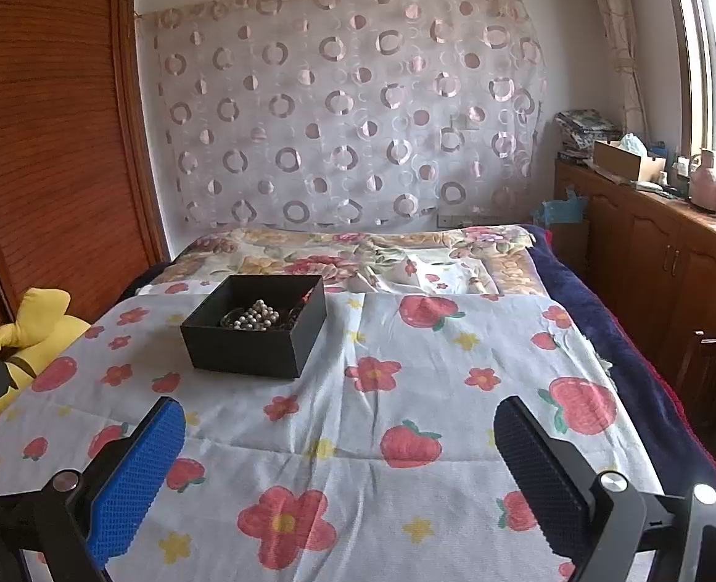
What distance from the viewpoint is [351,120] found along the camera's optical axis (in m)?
1.998

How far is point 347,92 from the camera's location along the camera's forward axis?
6.307 feet

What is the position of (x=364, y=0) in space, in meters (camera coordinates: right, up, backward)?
(0.057, 1.613, -1.666)

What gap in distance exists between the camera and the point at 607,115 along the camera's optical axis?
178.0 cm

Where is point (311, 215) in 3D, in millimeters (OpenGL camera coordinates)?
(-281, 459, -2258)

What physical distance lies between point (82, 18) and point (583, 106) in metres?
2.554

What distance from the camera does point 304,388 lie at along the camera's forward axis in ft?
1.184

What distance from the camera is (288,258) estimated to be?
139.3 cm

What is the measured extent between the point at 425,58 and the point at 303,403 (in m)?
2.067

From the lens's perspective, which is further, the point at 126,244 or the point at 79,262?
the point at 126,244

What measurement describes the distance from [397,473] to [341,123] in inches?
80.88

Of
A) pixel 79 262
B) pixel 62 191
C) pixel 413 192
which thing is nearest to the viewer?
pixel 62 191

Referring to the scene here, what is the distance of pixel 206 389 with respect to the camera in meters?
0.364

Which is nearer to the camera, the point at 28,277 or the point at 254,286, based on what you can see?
the point at 254,286

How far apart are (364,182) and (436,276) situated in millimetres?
1157

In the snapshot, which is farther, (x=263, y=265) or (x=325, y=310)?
(x=263, y=265)

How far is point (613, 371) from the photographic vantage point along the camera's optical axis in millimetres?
733

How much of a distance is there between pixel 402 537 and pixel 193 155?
7.786 feet

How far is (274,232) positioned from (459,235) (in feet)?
2.479

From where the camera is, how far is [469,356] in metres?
0.390

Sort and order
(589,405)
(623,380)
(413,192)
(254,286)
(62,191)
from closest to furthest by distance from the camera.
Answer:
(589,405)
(254,286)
(623,380)
(62,191)
(413,192)

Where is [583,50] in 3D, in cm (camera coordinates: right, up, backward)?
(139.5, 146.0, -167.2)

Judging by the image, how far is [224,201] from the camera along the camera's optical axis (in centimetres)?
222.8
